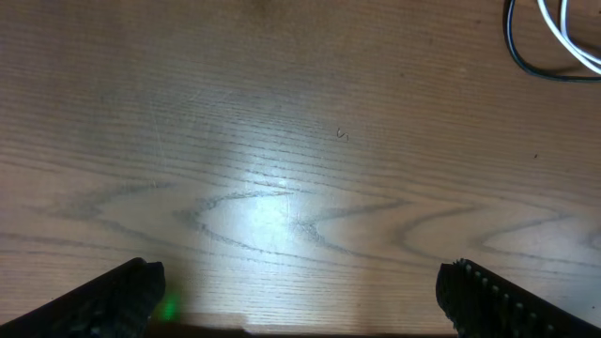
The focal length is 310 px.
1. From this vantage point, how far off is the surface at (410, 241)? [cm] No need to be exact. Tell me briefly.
Maybe 32 centimeters.
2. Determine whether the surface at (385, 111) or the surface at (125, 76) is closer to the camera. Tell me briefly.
The surface at (125, 76) is closest.
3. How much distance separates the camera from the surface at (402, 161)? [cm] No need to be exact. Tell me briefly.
Around 28 centimeters.
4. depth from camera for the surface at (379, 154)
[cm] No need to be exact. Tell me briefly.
27 centimeters from the camera.
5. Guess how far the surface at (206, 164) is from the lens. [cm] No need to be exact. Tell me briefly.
Its depth is about 26 centimeters.
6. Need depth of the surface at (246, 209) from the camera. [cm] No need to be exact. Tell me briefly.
Maybe 28 centimeters.
